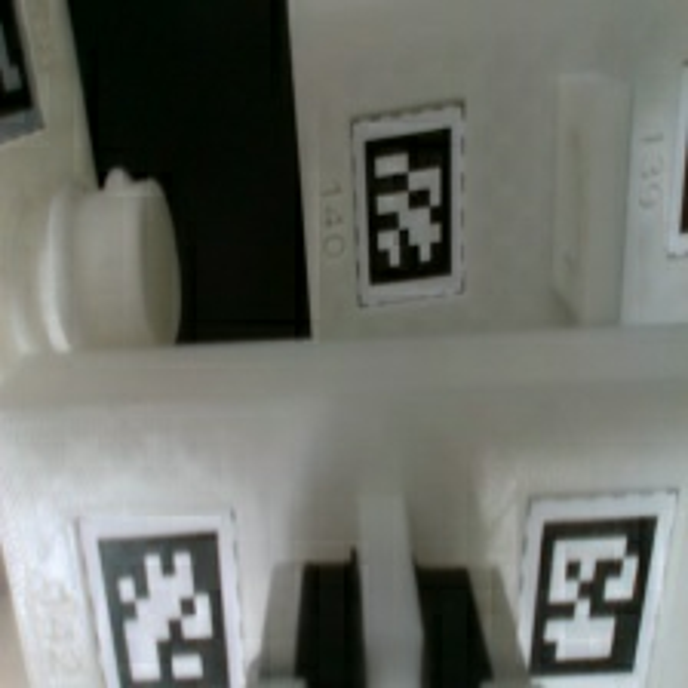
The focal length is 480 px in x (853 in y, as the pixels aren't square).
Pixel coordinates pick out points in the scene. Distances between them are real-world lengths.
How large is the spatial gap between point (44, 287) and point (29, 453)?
0.02 m

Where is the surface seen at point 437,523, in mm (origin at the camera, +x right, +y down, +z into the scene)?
(14, 16, 76)

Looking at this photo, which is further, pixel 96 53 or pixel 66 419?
pixel 96 53

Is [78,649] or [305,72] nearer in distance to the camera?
[78,649]

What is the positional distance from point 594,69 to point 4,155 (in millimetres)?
119

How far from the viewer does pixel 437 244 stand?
0.380 feet

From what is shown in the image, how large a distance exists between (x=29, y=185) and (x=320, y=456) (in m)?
0.07

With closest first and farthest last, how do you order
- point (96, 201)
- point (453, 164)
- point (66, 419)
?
point (66, 419), point (96, 201), point (453, 164)

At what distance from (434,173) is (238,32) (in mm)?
51

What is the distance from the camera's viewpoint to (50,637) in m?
0.08

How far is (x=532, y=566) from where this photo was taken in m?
0.08

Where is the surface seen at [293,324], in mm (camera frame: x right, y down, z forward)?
(-15, -2, 132)

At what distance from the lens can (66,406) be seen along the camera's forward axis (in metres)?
0.07

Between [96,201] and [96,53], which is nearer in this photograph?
[96,201]

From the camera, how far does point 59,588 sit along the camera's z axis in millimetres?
76

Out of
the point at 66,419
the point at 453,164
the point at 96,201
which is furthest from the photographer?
the point at 453,164

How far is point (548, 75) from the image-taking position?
10.8 centimetres

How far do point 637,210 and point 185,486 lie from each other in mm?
105

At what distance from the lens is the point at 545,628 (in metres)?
0.08

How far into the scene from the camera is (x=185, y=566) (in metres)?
0.08

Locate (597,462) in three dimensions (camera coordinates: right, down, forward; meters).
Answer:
(0.038, 0.011, 0.074)

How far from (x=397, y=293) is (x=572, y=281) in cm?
3.9

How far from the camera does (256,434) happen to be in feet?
0.23
